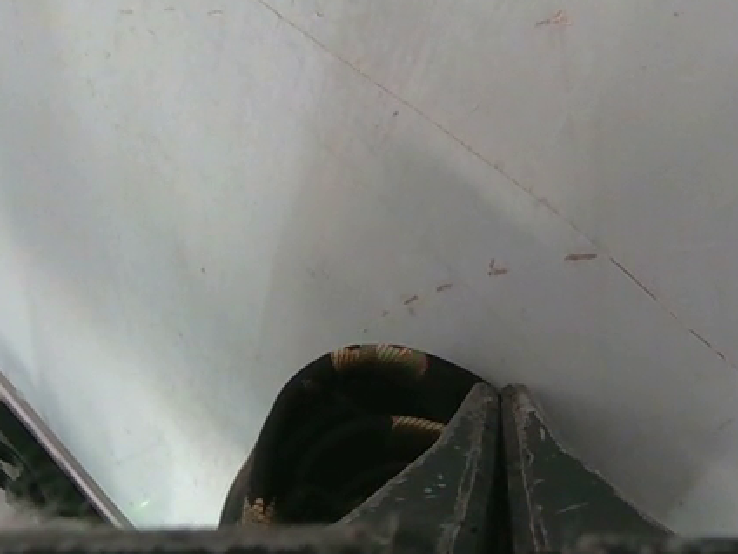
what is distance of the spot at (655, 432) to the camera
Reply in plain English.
I'd say 12.5 cm.

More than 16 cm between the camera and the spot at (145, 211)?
yep

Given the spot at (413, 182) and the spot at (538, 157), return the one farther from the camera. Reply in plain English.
The spot at (413, 182) is more distant.

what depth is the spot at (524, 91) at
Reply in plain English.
11.6 cm from the camera.

